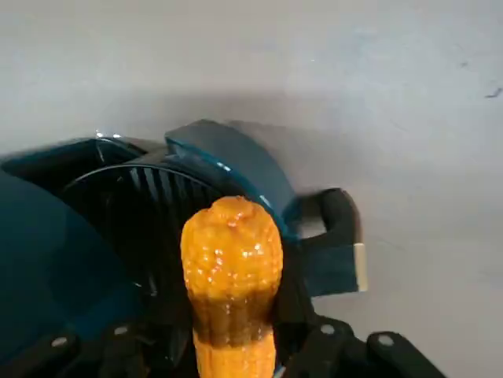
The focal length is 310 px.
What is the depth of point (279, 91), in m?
0.280
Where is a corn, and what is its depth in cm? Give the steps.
Location: (232, 275)
Edges: (185, 287), (278, 287)
Apparent size = 278 - 185 = 93 px
True size ≈ 3.7 cm
Distance = focal length × true size / apparent size = 310 × 3.7 / 93 = 12.3 cm
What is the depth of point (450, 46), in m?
0.249
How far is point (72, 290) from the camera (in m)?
0.164
